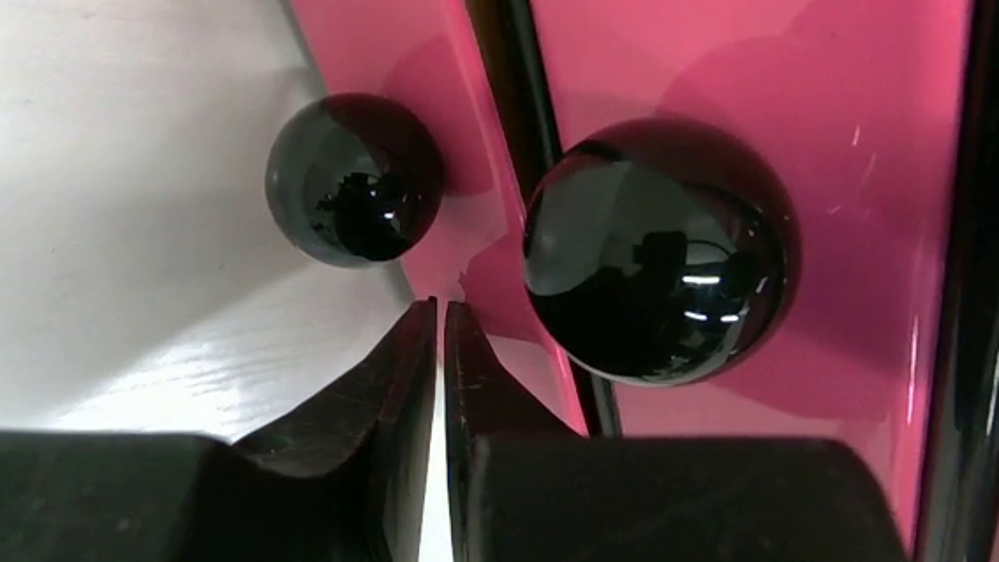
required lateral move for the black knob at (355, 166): left
